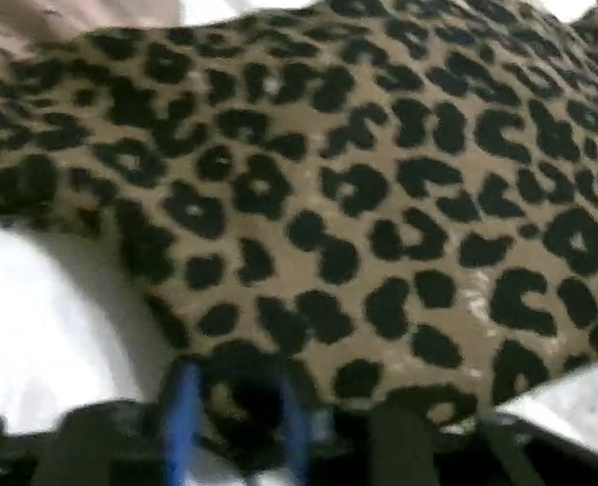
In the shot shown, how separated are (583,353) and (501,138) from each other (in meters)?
0.091

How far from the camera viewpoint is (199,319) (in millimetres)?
185

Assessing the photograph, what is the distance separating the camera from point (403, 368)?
18.5cm

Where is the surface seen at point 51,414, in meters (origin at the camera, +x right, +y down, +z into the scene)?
(-0.077, 0.054, 0.184)

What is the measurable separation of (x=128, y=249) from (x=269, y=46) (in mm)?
114

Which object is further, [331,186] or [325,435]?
[331,186]

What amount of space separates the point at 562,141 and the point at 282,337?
15.3 centimetres

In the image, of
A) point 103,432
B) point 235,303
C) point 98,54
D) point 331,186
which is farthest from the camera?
point 98,54

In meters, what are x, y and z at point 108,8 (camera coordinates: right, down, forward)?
(-0.104, -0.130, 0.325)

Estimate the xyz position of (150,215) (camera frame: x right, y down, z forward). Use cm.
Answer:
(-4.8, -0.9, 20.5)

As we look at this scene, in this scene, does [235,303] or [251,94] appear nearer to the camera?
[235,303]

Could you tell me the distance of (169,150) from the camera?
0.769 feet

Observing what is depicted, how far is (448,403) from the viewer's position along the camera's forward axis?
184 millimetres

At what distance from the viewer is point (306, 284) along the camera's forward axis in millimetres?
198

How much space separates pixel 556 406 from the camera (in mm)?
202

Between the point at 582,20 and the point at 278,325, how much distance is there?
0.304 m

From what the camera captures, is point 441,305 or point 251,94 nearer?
point 441,305

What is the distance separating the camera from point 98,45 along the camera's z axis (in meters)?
0.269

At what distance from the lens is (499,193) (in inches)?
9.10

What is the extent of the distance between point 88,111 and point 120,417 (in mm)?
188

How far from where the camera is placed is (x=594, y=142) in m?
0.258

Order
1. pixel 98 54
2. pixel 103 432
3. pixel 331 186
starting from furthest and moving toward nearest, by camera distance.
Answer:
pixel 98 54
pixel 331 186
pixel 103 432

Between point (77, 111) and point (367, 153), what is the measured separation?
123mm
